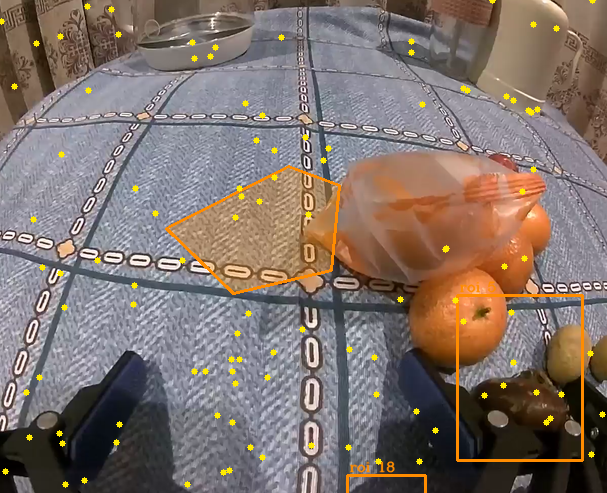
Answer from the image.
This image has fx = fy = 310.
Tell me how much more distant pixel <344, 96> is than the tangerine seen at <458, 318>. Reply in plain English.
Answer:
Relative to the tangerine seen at <458, 318>, pixel <344, 96> is further back by 15.1 cm.
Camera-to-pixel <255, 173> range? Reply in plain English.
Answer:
Pixel <255, 173> appears at a camera distance of 17.5 cm.
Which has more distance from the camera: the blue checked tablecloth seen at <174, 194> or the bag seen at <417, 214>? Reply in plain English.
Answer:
Of the bag seen at <417, 214> and the blue checked tablecloth seen at <174, 194>, the more distant from the viewpoint is the blue checked tablecloth.
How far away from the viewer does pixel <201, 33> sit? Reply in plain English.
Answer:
In this image, the depth of pixel <201, 33> is roughly 30.6 cm.
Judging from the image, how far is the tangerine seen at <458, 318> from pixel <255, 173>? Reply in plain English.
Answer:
Between the tangerine seen at <458, 318> and pixel <255, 173>, the distance is 13.1 cm.
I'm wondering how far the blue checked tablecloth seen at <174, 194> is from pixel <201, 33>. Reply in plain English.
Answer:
The actual distance between pixel <201, 33> and the blue checked tablecloth seen at <174, 194> is close to 28.5 cm.
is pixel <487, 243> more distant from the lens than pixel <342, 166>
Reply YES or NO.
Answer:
NO
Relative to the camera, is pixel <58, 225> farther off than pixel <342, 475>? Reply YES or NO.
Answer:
YES
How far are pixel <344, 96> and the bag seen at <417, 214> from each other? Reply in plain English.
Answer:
Going straight from pixel <344, 96> to the bag seen at <417, 214> covers 19.4 cm.
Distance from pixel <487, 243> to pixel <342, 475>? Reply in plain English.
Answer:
The real-world distance between pixel <342, 475> and pixel <487, 243> is approximately 9.1 cm.
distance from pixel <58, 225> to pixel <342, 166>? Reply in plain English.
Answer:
Pixel <58, 225> and pixel <342, 166> are 17.2 cm apart.
